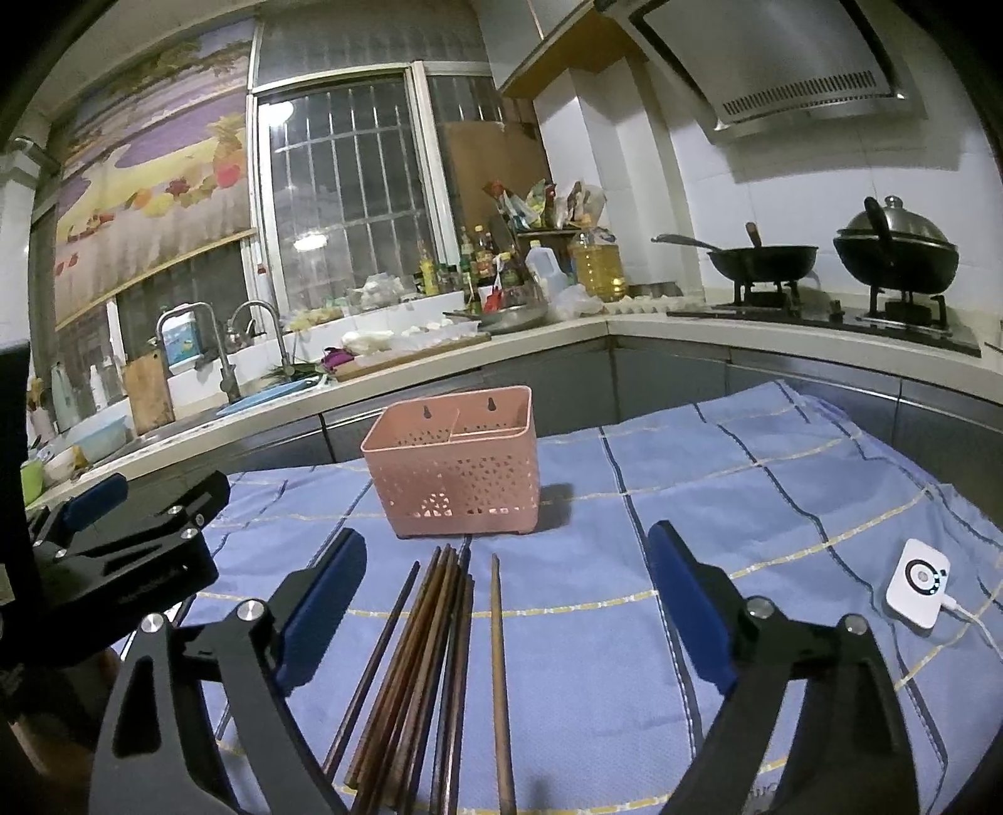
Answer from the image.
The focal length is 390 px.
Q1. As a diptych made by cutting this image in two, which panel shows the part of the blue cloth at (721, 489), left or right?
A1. right

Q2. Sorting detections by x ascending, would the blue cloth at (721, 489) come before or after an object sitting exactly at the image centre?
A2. after

